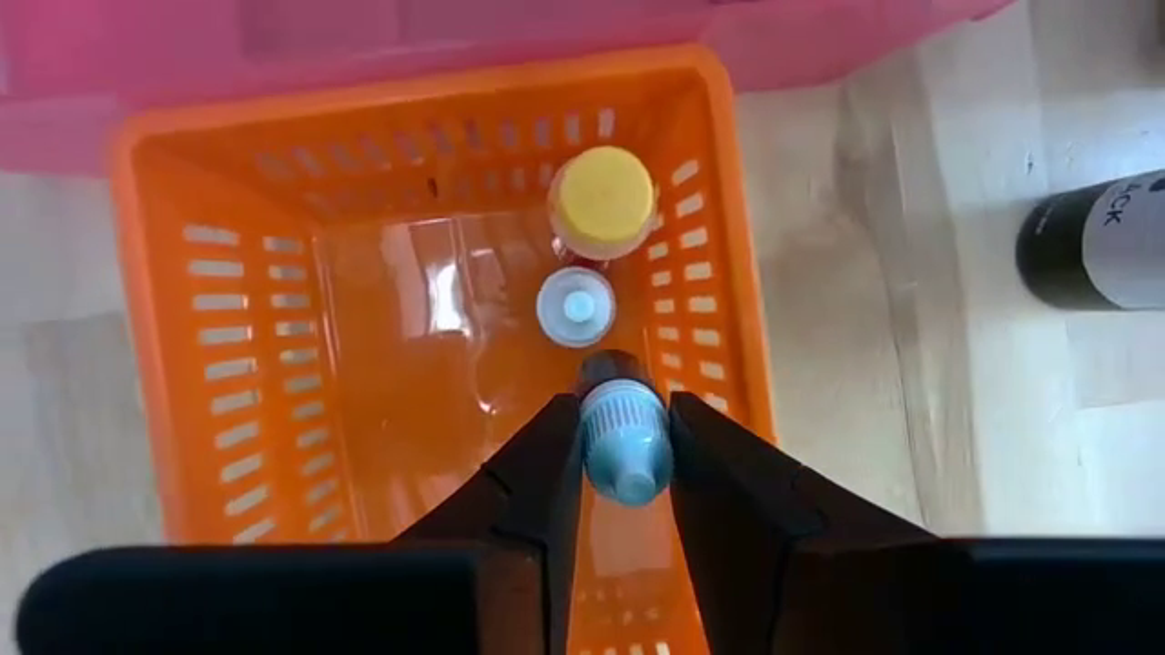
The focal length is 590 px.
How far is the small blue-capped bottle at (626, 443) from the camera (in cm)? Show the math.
Real size ~ 2.2 cm
Opposite edges: (620, 380), (632, 506)
Size in pixels = sqrt((632 - 620)**2 + (506 - 380)**2) = 127 px
Distance from the camera = focal length * real size / size in pixels = 590 * 2.2 / 127 = 10.2 cm
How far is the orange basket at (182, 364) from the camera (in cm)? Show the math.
Real size ~ 11.3 cm
Opposite edges: (135, 342), (752, 264)
Size in pixels = sqrt((752 - 135)**2 + (342 - 264)**2) = 622 px
Distance from the camera = focal length * real size / size in pixels = 590 * 11.3 / 622 = 10.7 cm
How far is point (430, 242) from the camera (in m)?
0.161
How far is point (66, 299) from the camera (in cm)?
16.0
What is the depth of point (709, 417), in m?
0.094
